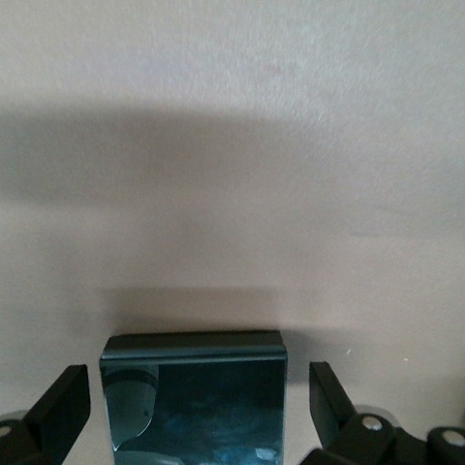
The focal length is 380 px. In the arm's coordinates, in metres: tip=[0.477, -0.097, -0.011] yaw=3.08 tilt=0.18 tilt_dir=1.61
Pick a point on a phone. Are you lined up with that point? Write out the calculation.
Phone: pixel (194, 396)
Going straight down, the gripper lands at: (199, 370)
Gap right in the image ≈ 0.000 m
Gap up in the image ≈ 0.005 m (measured in the arm's xy plane; from this camera angle, the point appears below the landing spot)
Image right, in the arm's axes = (cos(yaw), sin(yaw)) = (cos(3.08), sin(3.08)) = (-0.998, 0.062)
Image up, in the arm's axes = (-sin(yaw), cos(yaw)) = (-0.062, -0.998)
Move = gap right × image right + gap up × image up = 0.000 × (-0.998, 0.062) + 0.005 × (-0.062, -0.998) = (0.000, -0.005) m
Target = tip + move = (0.477, -0.097) + (0.000, -0.005) = (0.477, -0.102) m
Length of the move = √(0.000² + (-0.005)²) = 0.005 m
Lined up (within 0.02 m)? 0.005 < 0.02, so yes
